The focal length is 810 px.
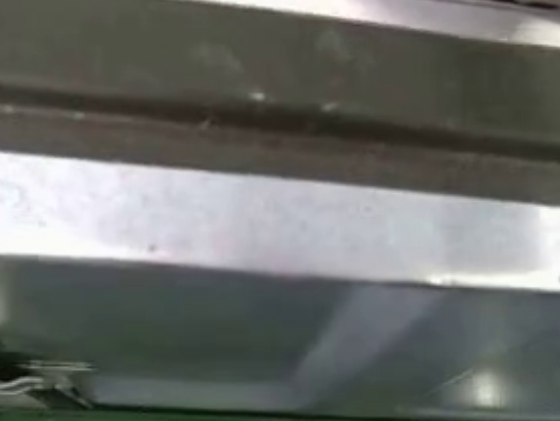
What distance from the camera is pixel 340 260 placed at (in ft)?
0.18

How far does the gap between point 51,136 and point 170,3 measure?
1.2cm

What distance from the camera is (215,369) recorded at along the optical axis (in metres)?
0.15

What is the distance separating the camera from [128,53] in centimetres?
5.5

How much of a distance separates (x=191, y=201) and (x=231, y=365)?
3.92 inches

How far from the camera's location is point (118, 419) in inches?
7.45

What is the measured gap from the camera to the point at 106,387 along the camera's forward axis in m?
0.17

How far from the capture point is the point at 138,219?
0.05 m

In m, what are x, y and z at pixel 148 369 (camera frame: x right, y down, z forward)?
(-0.026, 0.031, 0.157)

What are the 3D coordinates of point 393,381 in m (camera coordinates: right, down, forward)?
(0.022, 0.033, 0.152)

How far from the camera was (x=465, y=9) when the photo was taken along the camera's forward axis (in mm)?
275

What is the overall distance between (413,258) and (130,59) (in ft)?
0.07

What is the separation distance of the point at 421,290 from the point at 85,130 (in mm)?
25

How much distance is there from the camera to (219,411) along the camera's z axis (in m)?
0.19

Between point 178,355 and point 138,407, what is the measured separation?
54 millimetres

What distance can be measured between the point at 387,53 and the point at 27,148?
0.082 feet

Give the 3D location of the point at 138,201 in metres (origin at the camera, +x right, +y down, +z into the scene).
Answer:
(-0.009, 0.000, 0.053)

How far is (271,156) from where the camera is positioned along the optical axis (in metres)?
0.06
